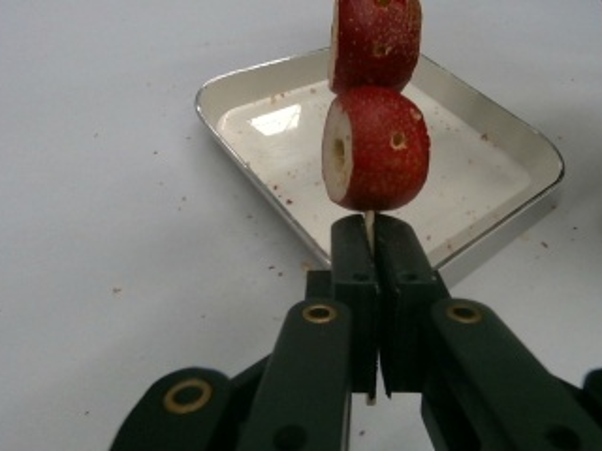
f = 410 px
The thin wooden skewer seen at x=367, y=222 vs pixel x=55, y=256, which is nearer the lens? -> thin wooden skewer seen at x=367, y=222
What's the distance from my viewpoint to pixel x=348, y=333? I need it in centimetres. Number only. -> 6.6
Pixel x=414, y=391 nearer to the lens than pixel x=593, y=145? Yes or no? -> Yes.
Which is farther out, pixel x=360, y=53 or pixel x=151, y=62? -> pixel x=151, y=62
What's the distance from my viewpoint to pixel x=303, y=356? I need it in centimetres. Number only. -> 6.1
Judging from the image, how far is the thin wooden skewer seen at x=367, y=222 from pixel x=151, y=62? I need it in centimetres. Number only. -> 21.4
